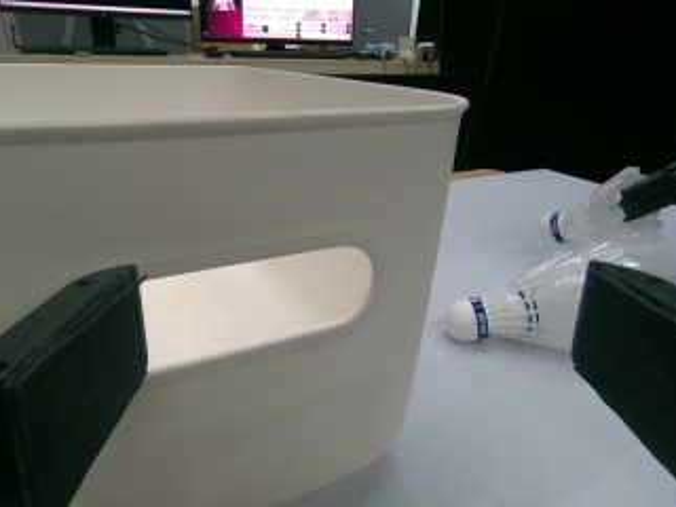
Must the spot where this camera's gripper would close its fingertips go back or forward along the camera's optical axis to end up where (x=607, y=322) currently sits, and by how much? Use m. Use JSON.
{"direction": "back", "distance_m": 0.028}

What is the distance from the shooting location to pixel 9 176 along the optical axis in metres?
0.082

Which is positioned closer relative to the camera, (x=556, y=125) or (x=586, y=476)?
(x=586, y=476)

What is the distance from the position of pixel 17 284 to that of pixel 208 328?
0.185 metres

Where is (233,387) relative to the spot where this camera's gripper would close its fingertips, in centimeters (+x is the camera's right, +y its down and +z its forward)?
(-3.3, 3.1, 1.6)

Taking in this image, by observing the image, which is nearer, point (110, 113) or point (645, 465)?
point (645, 465)

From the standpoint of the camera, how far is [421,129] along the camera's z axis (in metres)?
0.128

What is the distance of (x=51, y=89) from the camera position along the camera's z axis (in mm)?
283

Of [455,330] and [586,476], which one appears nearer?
[586,476]

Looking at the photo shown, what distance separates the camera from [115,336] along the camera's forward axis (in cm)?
7.5

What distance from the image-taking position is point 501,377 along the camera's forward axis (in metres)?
0.257

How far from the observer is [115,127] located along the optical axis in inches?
3.43

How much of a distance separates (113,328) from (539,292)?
25.4cm

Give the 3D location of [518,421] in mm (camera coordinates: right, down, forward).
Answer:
(87, 81, 226)

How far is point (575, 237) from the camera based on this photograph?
0.392 metres

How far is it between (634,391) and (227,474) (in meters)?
0.118

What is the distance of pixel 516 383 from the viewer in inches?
9.94

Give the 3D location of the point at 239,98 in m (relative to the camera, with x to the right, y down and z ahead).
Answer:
(-0.070, -0.110, 0.321)

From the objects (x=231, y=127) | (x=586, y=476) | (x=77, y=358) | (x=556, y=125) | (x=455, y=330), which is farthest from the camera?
(x=556, y=125)

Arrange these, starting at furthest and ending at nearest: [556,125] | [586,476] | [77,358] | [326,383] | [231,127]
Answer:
[556,125] > [586,476] > [326,383] > [231,127] > [77,358]

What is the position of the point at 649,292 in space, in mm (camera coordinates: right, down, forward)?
(51, 6, 78)

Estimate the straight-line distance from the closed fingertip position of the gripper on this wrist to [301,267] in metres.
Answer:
0.181

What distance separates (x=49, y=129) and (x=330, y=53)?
6.146 ft

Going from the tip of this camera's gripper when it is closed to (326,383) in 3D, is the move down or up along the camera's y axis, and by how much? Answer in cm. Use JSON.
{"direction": "down", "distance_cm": 3.5}

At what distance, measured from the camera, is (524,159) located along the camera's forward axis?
1.445 m

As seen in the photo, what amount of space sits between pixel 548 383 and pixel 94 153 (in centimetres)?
24.9
